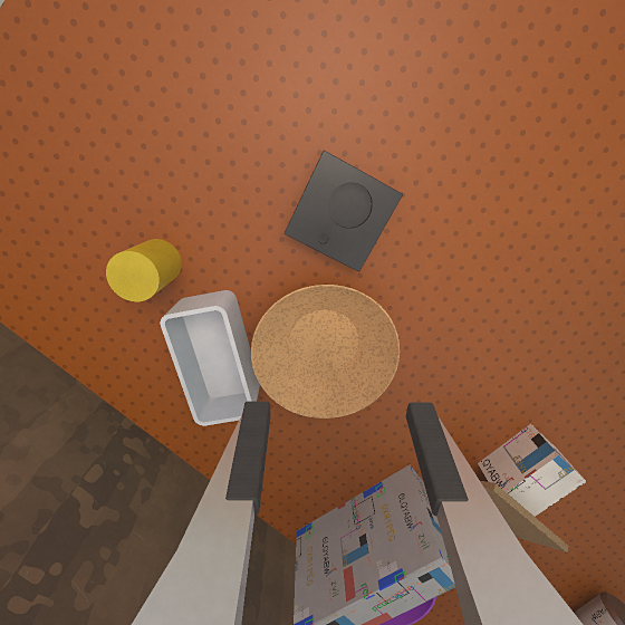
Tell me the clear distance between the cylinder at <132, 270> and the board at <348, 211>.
8.7 cm
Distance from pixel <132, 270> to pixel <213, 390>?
13.5 cm
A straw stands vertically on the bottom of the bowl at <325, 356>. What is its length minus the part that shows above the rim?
2.6 cm
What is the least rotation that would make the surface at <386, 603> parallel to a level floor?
0°
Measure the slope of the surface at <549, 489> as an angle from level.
0°
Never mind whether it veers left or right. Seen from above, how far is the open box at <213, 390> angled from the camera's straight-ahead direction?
9°
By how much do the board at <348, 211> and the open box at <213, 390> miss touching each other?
6.7 cm
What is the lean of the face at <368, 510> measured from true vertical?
0°
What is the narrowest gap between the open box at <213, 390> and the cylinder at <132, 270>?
1.7 cm
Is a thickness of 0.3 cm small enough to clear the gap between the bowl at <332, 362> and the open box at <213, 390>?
yep
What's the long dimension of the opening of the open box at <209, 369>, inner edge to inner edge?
9.4 cm
